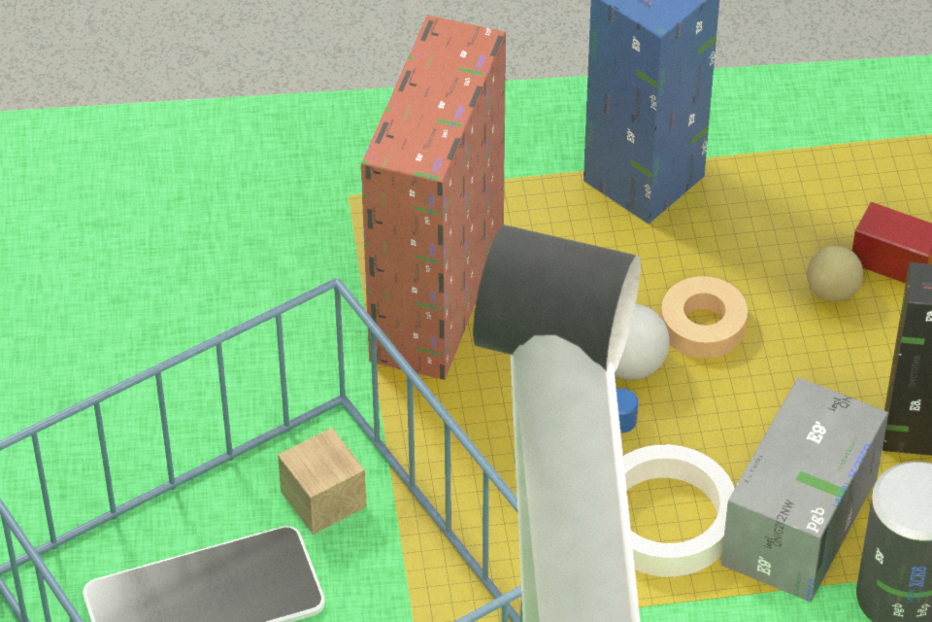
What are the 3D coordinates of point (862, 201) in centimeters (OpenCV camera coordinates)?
(31.3, -8.6, 240.3)

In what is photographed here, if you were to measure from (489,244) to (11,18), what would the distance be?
1338 mm

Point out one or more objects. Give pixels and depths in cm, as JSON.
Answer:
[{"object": "cube", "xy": [322, 480], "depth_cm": 217.4}]

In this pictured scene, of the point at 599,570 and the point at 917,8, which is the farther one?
the point at 917,8

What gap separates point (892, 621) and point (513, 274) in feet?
2.401

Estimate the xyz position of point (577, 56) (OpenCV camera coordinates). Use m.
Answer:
(0.127, -0.290, 3.485)

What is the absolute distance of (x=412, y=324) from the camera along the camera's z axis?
88.53 inches

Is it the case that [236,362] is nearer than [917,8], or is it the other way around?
[236,362]

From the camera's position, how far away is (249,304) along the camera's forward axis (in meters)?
2.338

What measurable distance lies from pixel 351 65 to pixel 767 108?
1082 mm

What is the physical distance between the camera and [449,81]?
7.149 feet

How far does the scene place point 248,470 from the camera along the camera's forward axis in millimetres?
2237

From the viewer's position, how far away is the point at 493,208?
2.319 metres

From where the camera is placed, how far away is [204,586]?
2.162 metres

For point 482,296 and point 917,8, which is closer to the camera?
point 482,296

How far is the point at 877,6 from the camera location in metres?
3.536

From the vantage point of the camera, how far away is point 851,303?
2.336 m

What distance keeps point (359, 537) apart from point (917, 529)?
40.9 cm
